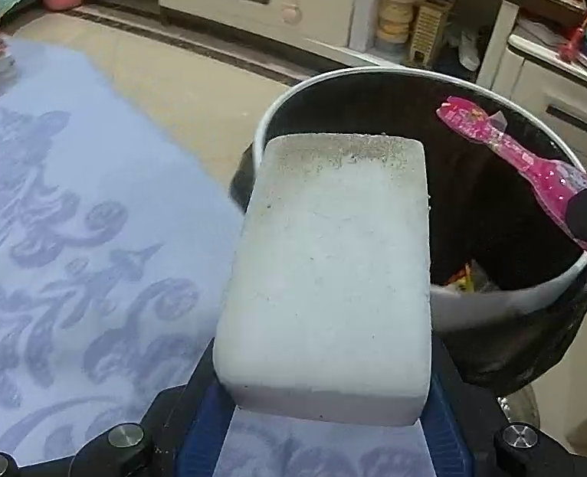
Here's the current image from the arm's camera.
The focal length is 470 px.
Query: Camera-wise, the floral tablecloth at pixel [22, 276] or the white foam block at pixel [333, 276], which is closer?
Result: The white foam block.
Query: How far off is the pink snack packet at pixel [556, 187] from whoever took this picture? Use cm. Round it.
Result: Approximately 15 cm.
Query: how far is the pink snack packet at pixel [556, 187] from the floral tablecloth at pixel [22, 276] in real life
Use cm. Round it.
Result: Approximately 23 cm.
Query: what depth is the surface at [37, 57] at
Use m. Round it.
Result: Approximately 0.34 m.
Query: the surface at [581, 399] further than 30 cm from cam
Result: Yes.
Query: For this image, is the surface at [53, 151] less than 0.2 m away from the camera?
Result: No.
